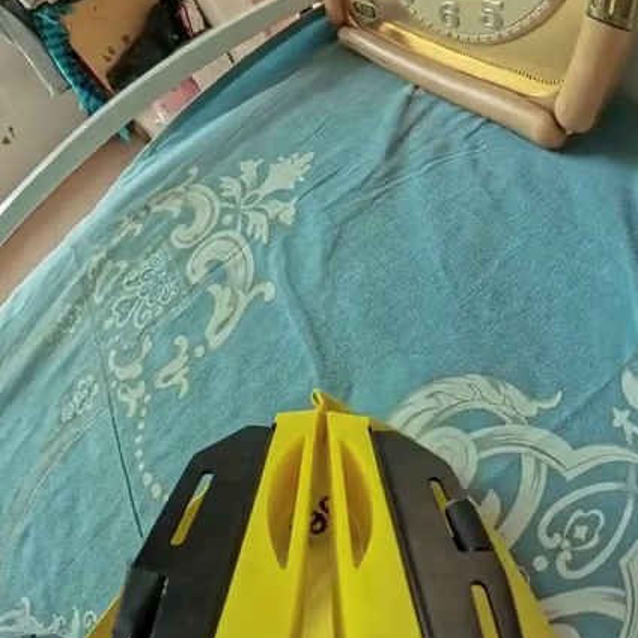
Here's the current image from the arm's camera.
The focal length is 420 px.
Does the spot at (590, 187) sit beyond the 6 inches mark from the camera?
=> yes
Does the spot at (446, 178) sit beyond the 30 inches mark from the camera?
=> no
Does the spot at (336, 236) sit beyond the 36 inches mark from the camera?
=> no
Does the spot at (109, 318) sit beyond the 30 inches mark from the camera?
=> no
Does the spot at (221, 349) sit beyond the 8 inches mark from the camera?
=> yes
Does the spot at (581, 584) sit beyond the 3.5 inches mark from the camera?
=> yes
